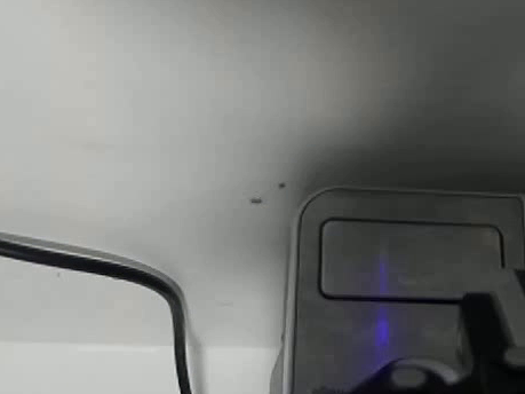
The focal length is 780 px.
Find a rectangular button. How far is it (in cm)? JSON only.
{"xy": [403, 262], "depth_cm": 25.5}
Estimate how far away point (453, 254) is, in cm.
25.7
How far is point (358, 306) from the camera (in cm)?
24.8
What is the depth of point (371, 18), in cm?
20.2
